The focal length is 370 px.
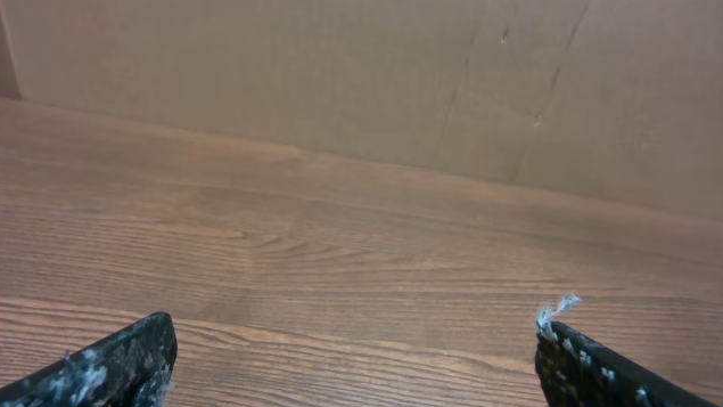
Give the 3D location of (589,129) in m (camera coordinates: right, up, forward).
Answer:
(0.374, 0.122, 0.603)

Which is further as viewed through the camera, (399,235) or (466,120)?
(466,120)

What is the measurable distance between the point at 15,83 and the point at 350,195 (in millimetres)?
554

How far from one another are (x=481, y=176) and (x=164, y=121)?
21.09 inches

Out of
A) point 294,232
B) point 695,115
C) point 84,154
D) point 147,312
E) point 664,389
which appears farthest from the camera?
point 695,115

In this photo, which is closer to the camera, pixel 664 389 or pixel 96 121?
pixel 664 389

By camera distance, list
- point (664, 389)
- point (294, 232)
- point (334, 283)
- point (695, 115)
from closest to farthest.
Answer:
point (664, 389) → point (334, 283) → point (294, 232) → point (695, 115)

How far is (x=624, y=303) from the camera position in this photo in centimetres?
40.3

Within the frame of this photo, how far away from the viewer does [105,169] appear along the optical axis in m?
0.455

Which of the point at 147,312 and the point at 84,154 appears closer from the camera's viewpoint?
the point at 147,312

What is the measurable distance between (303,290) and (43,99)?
0.567 meters

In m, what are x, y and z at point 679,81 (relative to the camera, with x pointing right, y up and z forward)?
(0.490, 0.188, 0.564)

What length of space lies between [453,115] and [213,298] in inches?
17.65

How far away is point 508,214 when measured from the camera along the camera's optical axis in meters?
0.536

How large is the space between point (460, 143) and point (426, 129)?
6.3 cm

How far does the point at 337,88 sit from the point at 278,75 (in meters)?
0.091

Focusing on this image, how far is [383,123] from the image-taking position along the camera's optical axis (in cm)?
59.8

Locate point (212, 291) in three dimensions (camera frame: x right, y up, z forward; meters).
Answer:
(-0.129, -0.076, 0.319)

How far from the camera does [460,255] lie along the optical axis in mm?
428

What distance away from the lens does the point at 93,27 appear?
530 mm

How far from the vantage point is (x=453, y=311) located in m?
0.349

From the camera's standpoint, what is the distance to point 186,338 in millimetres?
275

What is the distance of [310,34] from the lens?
53.3 cm
